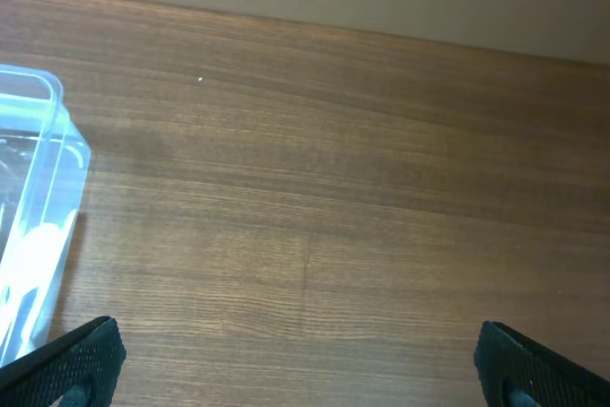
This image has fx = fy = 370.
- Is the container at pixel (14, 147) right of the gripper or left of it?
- From what I can see, left.
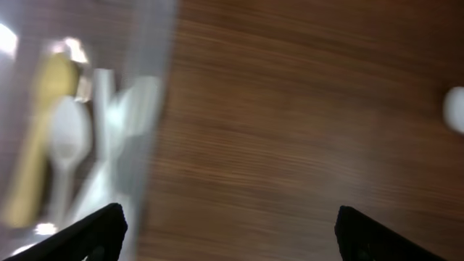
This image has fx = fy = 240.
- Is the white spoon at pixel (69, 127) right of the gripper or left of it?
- From what I can see, left.
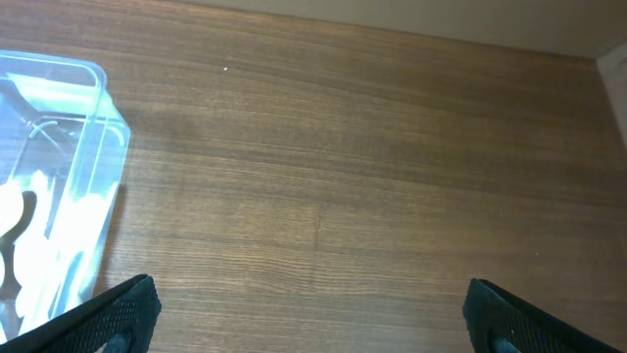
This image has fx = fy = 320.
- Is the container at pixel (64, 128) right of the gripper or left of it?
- From what I can see, left.
